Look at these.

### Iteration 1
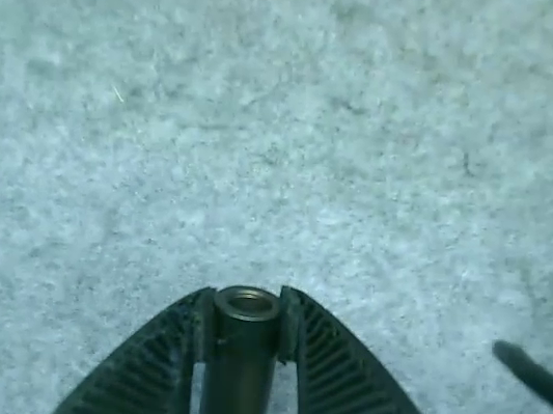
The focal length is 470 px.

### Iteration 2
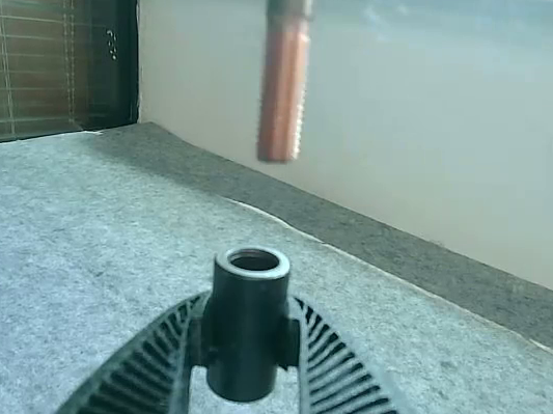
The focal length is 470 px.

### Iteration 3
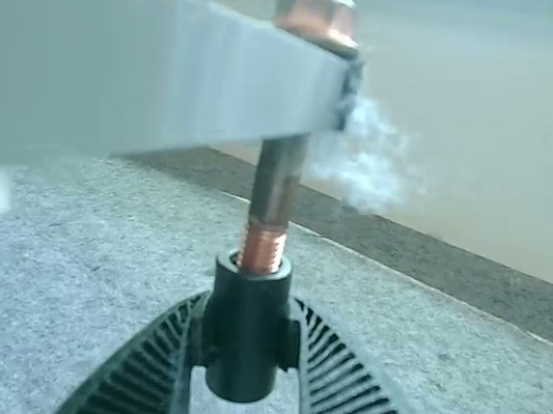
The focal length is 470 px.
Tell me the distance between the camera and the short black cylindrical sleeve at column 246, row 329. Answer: I'd say 116 millimeters.
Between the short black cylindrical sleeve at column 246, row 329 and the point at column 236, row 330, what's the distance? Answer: Around 3 millimeters, point to point.
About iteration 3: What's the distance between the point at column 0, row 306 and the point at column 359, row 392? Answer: I'd say 317 millimeters.
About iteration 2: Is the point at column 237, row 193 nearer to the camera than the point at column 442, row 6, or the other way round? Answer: The point at column 442, row 6, I think.
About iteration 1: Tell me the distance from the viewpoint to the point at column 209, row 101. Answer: Depth: 155 millimeters.
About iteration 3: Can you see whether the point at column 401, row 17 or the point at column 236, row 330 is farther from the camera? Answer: The point at column 401, row 17.
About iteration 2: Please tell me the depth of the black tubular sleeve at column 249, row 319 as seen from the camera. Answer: I'd estimate 112 millimeters.
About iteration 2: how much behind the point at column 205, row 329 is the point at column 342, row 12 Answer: The point at column 342, row 12 sits 394 millimeters further back.
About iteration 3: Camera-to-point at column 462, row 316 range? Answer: That's 375 millimeters.
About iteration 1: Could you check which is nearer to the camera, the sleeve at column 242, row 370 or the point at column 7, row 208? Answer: Pretty sure it's the sleeve at column 242, row 370.
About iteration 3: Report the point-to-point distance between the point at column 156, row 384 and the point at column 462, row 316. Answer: Close to 337 millimeters.
